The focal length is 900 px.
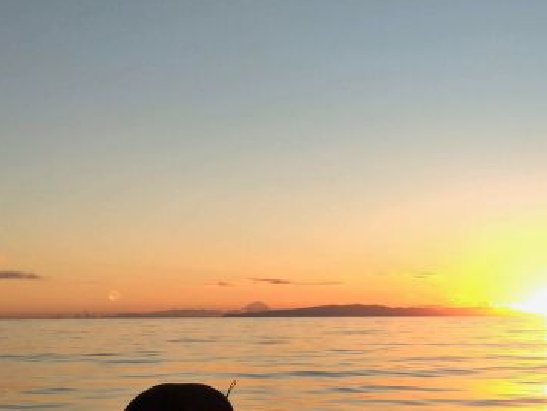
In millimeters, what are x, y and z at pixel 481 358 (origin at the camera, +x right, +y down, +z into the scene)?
(18078, 13276, 76417)

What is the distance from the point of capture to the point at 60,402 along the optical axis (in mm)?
36998

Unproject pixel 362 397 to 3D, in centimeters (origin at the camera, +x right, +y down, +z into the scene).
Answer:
(401, 870, 3988)

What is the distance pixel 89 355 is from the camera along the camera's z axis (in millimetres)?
76653

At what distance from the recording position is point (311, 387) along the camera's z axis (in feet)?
149

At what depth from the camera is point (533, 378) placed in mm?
52839

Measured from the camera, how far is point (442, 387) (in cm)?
4604

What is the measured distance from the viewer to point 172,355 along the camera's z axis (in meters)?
76.5

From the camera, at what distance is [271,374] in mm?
53858

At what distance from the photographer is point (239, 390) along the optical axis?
43.8 meters

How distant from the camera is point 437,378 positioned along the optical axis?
172ft

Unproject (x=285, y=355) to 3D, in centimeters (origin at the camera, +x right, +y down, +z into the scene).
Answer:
(111, 1325, 7863)
